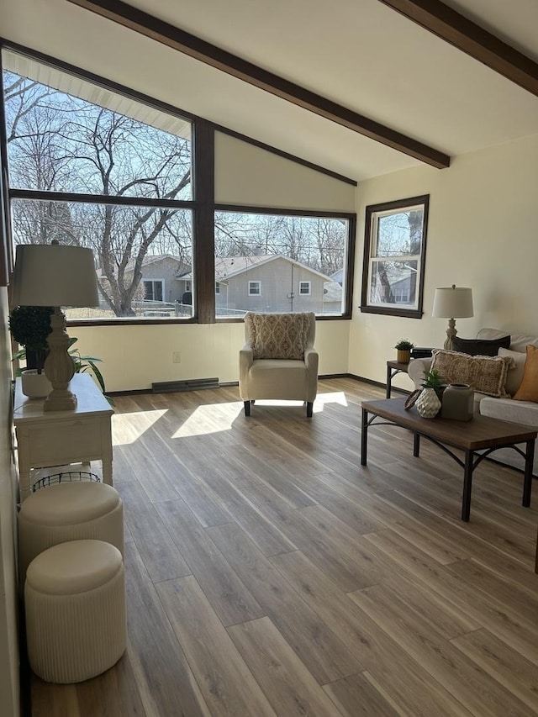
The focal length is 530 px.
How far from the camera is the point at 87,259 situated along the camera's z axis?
2.36 metres

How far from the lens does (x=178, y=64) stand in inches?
183

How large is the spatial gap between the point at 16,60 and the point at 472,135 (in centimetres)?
425

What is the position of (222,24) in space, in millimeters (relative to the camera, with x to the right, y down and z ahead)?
(-339, -2421, 3838)

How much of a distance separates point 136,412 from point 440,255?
11.1 feet

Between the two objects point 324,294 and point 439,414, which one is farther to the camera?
point 324,294

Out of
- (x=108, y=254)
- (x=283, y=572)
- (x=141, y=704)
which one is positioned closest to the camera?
(x=141, y=704)

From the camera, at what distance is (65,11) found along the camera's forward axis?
4.08m

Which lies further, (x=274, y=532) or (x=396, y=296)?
(x=396, y=296)

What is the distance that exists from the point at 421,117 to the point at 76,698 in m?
4.59

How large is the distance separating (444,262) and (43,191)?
4021 mm

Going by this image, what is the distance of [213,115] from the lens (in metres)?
5.55

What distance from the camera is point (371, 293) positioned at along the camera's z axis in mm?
6418

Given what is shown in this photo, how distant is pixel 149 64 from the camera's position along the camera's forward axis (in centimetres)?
476

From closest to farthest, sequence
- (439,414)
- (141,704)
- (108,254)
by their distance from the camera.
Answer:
(141,704), (439,414), (108,254)

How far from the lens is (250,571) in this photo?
240cm

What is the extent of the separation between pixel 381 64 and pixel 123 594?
12.4 feet

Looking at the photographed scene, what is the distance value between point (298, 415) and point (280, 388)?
0.33m

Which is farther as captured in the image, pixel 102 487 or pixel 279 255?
pixel 279 255

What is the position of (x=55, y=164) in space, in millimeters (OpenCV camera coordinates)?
(-2112, -1924, 5242)

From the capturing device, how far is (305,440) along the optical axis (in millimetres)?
4277

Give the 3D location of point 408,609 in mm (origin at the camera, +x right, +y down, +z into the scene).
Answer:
(562, 1015, 2137)

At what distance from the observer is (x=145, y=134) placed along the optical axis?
5582 millimetres
